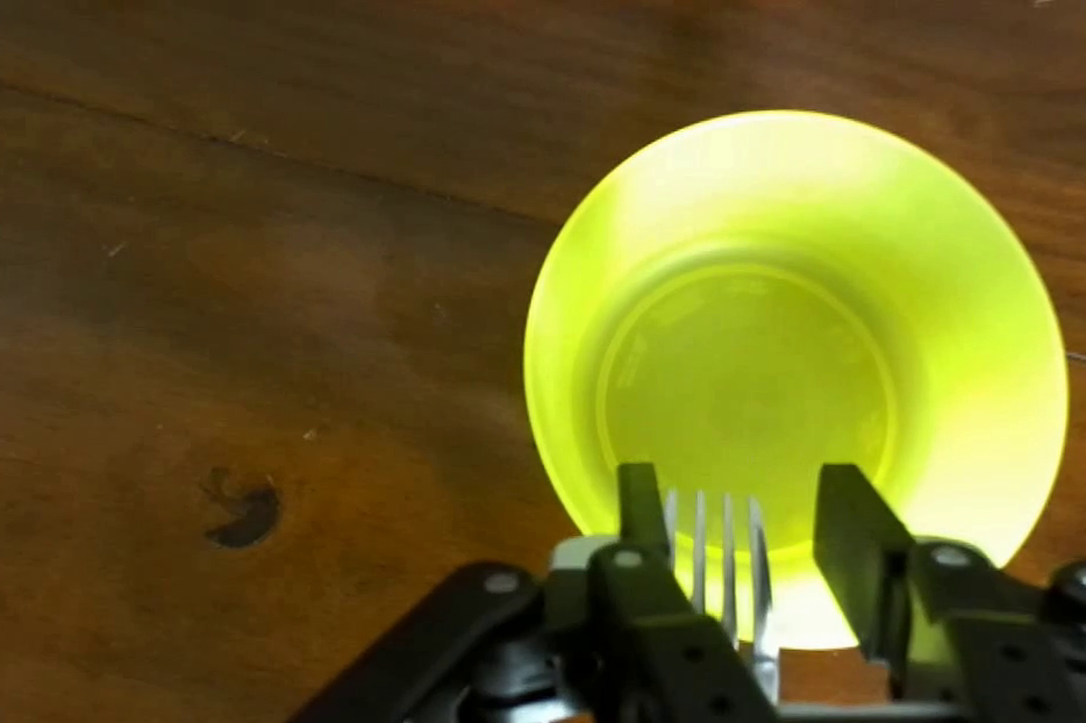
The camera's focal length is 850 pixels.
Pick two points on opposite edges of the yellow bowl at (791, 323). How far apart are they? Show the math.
True size ≈ 11.9 cm
Edge pixels: (559, 233), (1043, 504)
Size in the image = √((1043 - 559)² + (504 - 233)²) = 555 px
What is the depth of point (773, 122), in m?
0.185
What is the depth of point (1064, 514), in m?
0.232
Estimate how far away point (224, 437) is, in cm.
22.2
